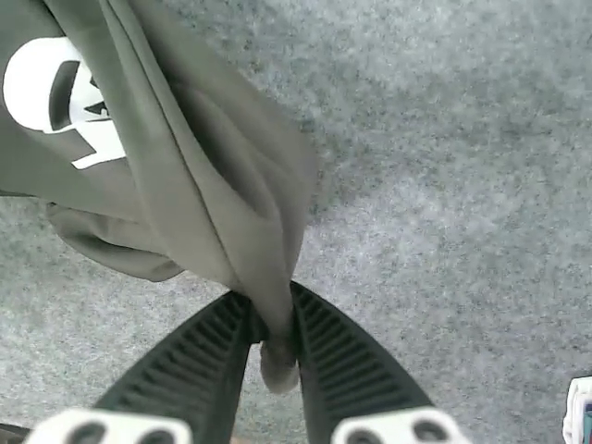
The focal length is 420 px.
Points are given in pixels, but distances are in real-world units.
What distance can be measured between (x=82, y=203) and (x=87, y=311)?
0.299 ft

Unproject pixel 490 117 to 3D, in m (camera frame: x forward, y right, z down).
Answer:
(0.218, 0.097, -0.054)

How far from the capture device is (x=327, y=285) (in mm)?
247

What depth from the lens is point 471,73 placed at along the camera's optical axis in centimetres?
21.1

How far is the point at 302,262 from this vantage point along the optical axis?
0.798 ft

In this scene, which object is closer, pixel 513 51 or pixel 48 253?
pixel 513 51

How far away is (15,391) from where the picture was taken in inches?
10.48

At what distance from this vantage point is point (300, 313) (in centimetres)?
11.8

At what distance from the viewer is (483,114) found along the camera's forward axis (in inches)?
8.58

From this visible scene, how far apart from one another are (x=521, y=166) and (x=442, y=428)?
0.190 metres

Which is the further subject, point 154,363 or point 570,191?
point 570,191

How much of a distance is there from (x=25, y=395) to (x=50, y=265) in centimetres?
9.7

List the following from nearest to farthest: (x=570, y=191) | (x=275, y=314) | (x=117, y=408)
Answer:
(x=117, y=408)
(x=275, y=314)
(x=570, y=191)

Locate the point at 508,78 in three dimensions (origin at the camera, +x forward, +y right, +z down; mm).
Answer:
(212, 103, -73)

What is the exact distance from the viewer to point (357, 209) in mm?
233

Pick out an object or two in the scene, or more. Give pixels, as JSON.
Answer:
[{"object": "shirt", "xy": [186, 166]}]

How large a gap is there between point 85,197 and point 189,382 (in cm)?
13.1

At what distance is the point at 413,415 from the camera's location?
76 millimetres
